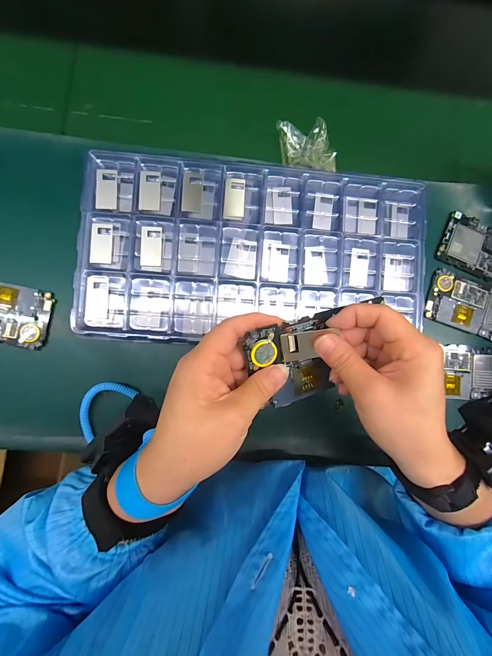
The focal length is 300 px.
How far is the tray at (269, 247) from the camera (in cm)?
33.7
